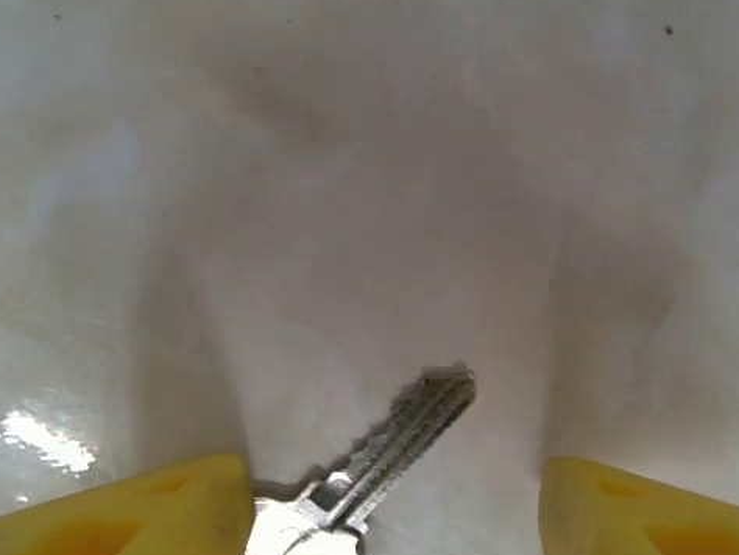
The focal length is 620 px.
For this image, determine the depth of the silver key at (396, 449).
9.5 cm
What's the depth of point (239, 45) in this frame?
7.7 cm
Where along the depth axis is point (621, 223), counting from the camera?
8.6 cm
Say the depth of point (17, 237).
8.4 cm
What's the 3D distance point (133, 109) to the silver key at (396, 449)?
6.2 cm
What's the z-distance of point (301, 13) from the camera?
7.6 cm
